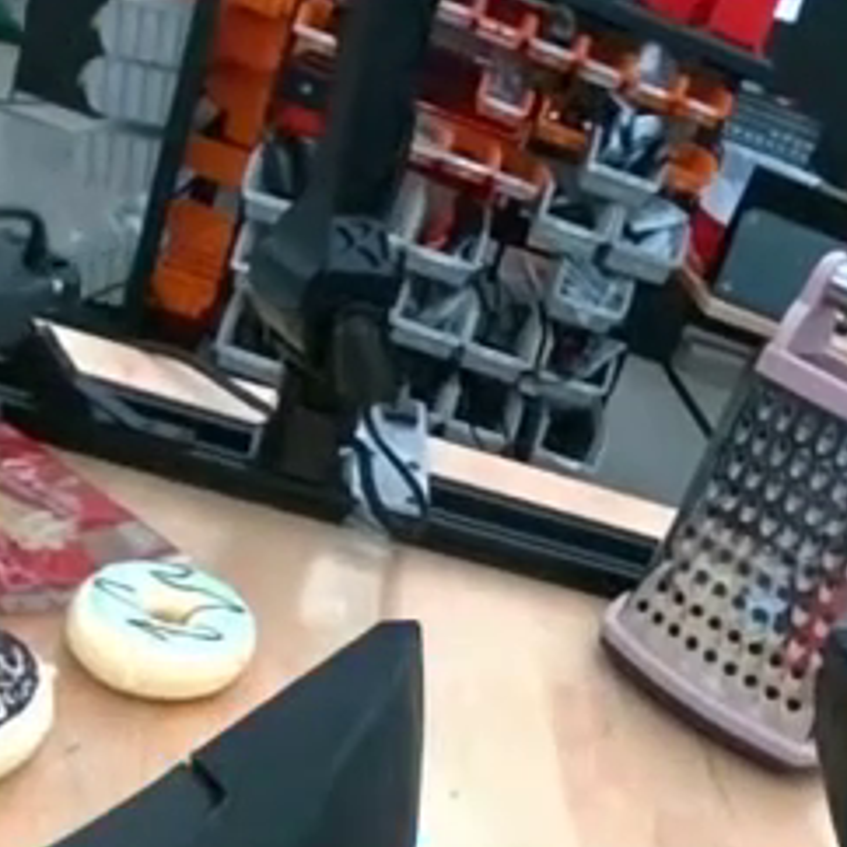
Is the right half of the image free of the white-iced doughnut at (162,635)?
a. no
b. yes
-> b
If a curtain were drawn across the photo starting from the left edge, would the white-iced doughnut be hidden before the centre is?
a. no
b. yes
-> b
